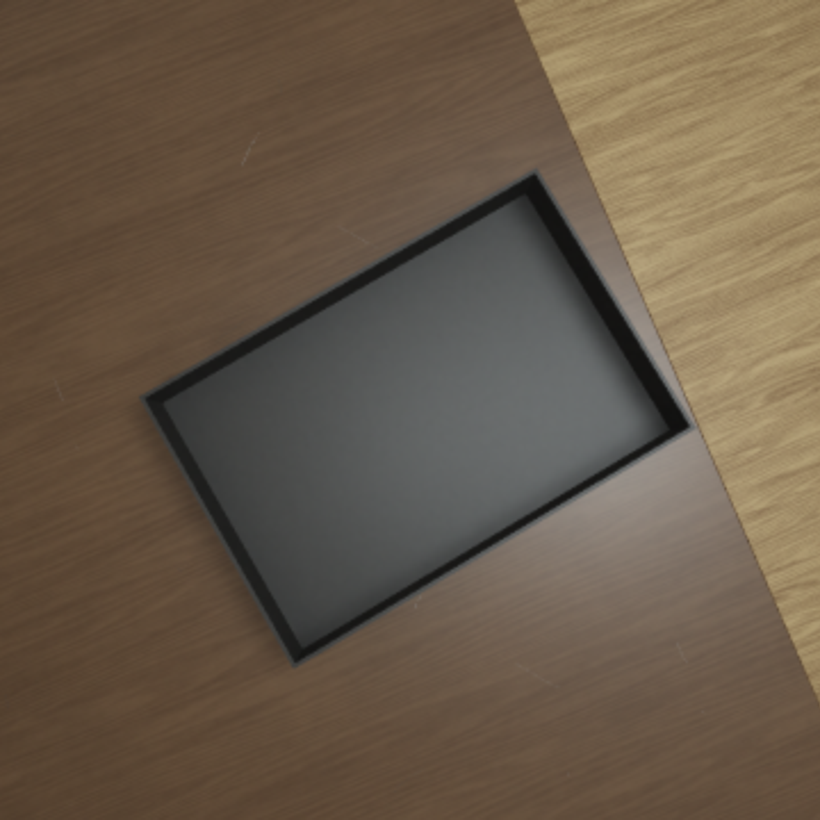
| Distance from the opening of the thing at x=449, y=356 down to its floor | 4 cm |
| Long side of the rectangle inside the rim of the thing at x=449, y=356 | 33 cm |
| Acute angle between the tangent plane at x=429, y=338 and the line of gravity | 90 degrees |
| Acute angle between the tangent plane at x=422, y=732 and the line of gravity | 90 degrees |
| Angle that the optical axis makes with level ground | 86 degrees |
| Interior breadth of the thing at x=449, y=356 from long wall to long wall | 22 cm |
